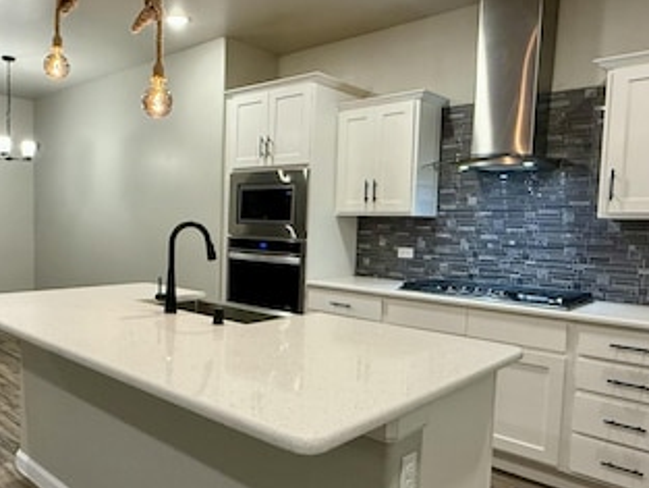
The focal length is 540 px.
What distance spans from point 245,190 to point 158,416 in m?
2.44

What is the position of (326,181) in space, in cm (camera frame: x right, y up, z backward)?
(-3, 44, -391)

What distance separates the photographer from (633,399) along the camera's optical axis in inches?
108

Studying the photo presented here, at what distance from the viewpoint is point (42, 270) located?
609 centimetres

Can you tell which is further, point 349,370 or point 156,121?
point 156,121

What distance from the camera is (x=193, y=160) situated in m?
4.37

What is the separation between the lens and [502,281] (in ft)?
12.0

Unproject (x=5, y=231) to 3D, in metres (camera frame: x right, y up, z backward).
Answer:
(-3.88, 0.15, -5.93)

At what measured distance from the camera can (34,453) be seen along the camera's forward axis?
241 centimetres

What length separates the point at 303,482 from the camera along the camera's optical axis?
1.47m

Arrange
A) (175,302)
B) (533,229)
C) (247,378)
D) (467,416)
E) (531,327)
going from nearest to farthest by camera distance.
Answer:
1. (247,378)
2. (467,416)
3. (175,302)
4. (531,327)
5. (533,229)

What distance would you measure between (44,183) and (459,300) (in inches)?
200

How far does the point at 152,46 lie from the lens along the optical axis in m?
4.36

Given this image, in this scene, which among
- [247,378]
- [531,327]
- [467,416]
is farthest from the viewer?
[531,327]

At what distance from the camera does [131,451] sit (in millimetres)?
1915

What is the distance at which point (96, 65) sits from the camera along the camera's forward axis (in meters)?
4.82

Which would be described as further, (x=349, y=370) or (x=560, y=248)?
(x=560, y=248)

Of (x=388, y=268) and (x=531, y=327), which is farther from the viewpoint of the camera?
(x=388, y=268)

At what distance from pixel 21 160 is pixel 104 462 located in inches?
206

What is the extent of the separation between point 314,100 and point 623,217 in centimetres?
190

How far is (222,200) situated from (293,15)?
141 centimetres

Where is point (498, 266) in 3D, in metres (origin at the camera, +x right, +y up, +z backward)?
(1.04, -0.15, -3.68)

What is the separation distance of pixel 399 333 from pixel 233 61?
303 centimetres
